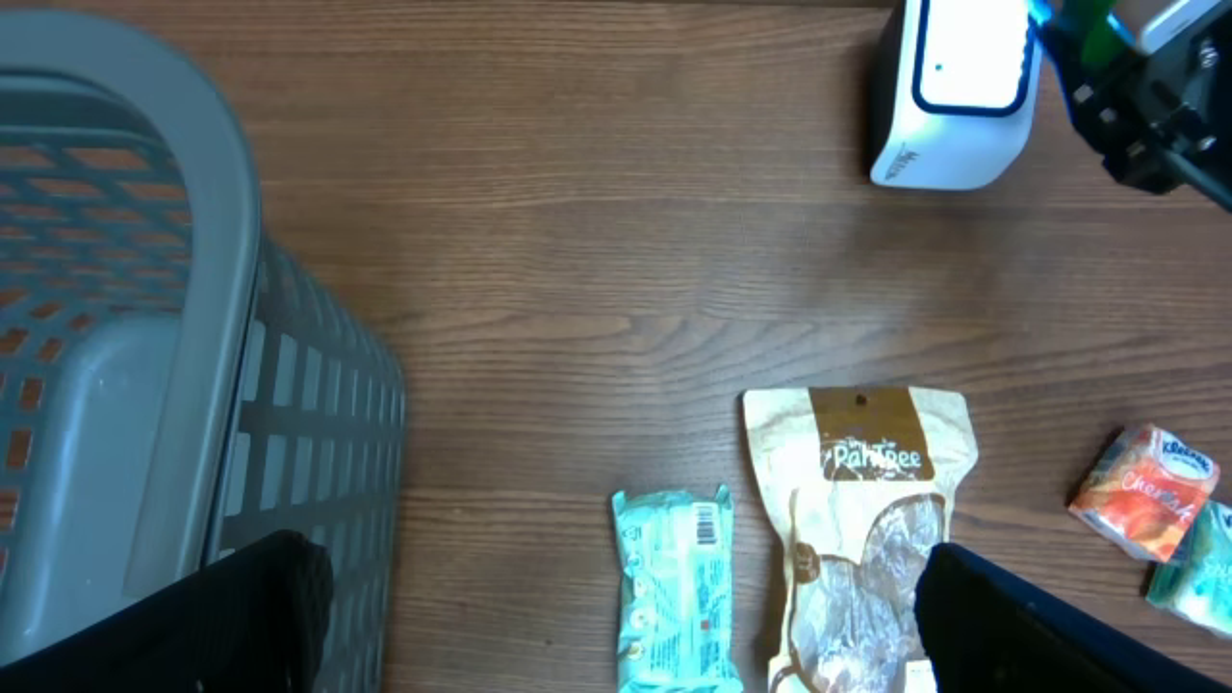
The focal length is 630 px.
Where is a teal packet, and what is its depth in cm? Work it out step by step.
Location: (674, 526)
Endpoints: (623, 593), (731, 589)
Size in the image = sqrt((731 - 623)^2 + (593 - 589)^2) = 108 px
Real size: about 6.7 cm
Distance = focal length * real size / size in the image = 630 * 6.7 / 108 = 39.1 cm
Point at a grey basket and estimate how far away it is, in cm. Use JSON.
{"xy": [203, 395], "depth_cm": 13.1}
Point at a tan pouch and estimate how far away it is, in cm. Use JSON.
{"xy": [867, 453], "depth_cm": 39.0}
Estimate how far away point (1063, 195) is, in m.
0.454
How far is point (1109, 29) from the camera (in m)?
0.244
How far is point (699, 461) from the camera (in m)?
0.424
